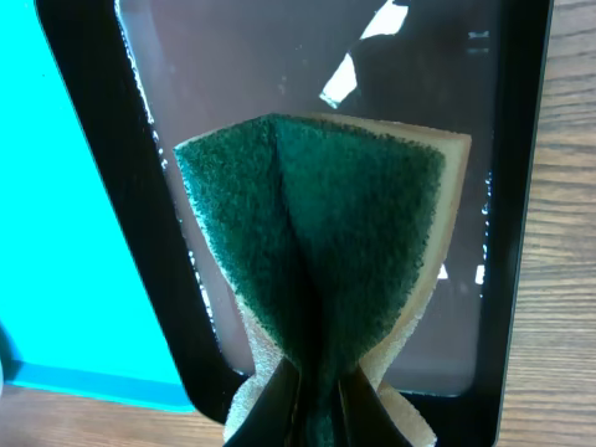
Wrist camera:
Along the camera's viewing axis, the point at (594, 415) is 0.23 metres out.
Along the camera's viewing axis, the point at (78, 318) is 0.32 metres out.
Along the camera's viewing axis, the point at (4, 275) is 0.32 metres out.
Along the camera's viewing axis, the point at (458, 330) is 0.23 metres out.
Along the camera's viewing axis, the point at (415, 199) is 0.07 metres out.
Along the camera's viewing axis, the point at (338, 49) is 0.17 metres out.
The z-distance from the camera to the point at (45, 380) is 0.36 metres.
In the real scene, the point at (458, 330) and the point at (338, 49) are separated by 0.16 metres, point to point.
